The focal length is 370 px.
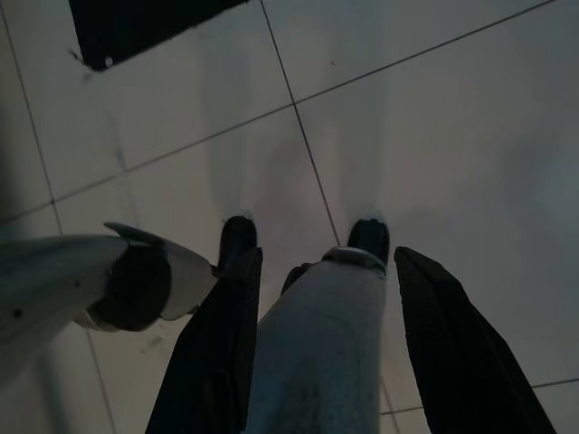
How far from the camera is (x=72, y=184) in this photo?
2.591 ft

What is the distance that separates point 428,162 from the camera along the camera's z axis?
0.588 metres

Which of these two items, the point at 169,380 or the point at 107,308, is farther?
the point at 107,308

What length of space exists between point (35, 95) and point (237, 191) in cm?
54.1

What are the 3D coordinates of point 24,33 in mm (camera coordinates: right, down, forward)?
(-598, -411, 826)

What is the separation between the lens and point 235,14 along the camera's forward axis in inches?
26.55

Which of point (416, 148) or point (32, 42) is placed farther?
point (32, 42)

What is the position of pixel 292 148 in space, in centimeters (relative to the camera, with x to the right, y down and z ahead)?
(0.5, -11.8, 65.8)

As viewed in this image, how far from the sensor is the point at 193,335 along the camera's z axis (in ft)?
0.245

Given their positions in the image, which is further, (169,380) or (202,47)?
(202,47)

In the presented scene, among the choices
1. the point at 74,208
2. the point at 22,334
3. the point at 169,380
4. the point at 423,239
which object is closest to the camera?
the point at 169,380

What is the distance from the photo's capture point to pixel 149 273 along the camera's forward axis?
0.344 meters

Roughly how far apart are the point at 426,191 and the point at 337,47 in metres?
0.289

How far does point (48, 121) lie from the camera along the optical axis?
0.809 metres

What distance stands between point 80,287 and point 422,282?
25.7 cm

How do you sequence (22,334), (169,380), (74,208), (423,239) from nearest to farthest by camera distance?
(169,380) → (22,334) → (423,239) → (74,208)

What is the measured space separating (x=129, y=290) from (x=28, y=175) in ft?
2.287

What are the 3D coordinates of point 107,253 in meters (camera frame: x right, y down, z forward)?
(-0.150, 0.032, 0.300)

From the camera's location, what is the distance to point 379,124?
616 millimetres

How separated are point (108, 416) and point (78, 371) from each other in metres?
0.117

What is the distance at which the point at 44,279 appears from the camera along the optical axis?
0.784 ft

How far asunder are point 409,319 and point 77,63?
35.84 inches

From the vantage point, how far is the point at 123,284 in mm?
313
